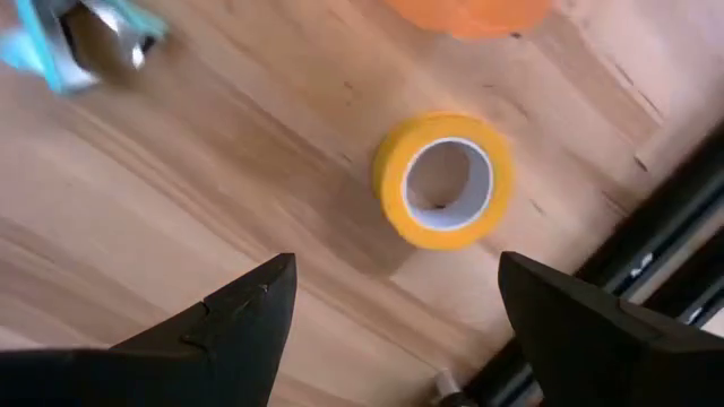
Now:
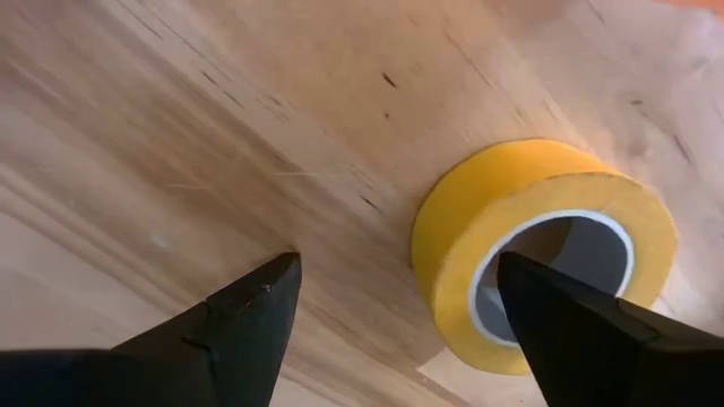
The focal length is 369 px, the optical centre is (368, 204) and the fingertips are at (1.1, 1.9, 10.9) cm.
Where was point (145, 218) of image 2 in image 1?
[216, 175]
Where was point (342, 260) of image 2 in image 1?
[333, 196]
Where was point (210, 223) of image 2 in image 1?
[257, 178]
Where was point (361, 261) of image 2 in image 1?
[344, 195]
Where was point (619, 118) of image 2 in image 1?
[480, 94]
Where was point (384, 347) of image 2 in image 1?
[365, 260]
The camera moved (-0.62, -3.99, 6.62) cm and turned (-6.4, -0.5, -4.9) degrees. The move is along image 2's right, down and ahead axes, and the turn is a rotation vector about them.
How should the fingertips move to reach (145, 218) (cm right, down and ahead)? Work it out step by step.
Match in image 1: (216, 175)
Lens distortion: small
With the camera's turn undone = (216, 175) rotated by (6.4, 0.5, 4.9) degrees = (222, 120)
Disparity in y = 120 - 218 = -98 px
Pixels from centre = 120 - 204 = -84 px
Depth = (focal length · move down - pixels from centre · move ahead) / disparity = (369 · (-3.99) - (-84) · 6.62) / (-98) = (-1472.31 - (-556.08)) / (-98) = -916.23 / (-98) = 9.3 cm
Right of the camera = (x - centre x) · depth / focal length = (145 - 368) · 9.3 / 369 = -5.6 cm
Down from the camera = (y - centre y) · depth / focal length = (218 - 204) · 9.3 / 369 = 0.4 cm
Offset = (right, down, depth) - fingertips = (-5.6, 0.4, 9.3) - (1.1, 1.9, 10.9) = (-6.7, -1.5, -1.6) cm
Between the fingers? no
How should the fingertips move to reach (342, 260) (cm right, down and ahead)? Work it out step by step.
Match in image 1: (333, 196)
Lens distortion: small
With the camera's turn undone = (333, 196) rotated by (6.4, 0.5, 4.9) degrees = (339, 152)
Disparity in y = 152 - 260 = -108 px
Pixels from centre = 152 - 204 = -52 px
Depth = (focal length · move down - pixels from centre · move ahead) / disparity = (369 · (-3.99) - (-52) · 6.62) / (-108) = (-1472.31 - (-344.24)) / (-108) = -1128.07 / (-108) = 10.4 cm
Right of the camera = (x - centre x) · depth / focal length = (342 - 368) · 10.4 / 369 = -0.7 cm
Down from the camera = (y - centre y) · depth / focal length = (260 - 204) · 10.4 / 369 = 1.6 cm
Offset = (right, down, depth) - fingertips = (-0.7, 1.6, 10.4) - (1.1, 1.9, 10.9) = (-1.8, -0.3, -0.5) cm
Between the fingers? yes
